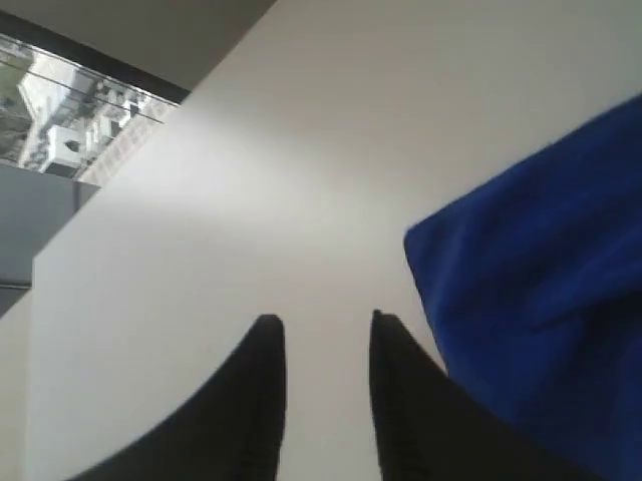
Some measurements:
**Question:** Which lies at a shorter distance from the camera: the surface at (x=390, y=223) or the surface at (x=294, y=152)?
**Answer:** The surface at (x=390, y=223)

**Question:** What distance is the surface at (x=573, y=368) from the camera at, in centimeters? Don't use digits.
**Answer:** Twenty-two centimetres

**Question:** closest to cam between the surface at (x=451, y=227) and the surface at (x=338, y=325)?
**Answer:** The surface at (x=451, y=227)

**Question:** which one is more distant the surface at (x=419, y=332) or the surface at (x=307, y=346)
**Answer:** The surface at (x=307, y=346)

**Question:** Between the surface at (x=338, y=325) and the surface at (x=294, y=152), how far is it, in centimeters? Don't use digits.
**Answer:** Fifteen centimetres

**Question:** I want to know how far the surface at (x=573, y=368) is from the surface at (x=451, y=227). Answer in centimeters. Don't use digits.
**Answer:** Nine centimetres

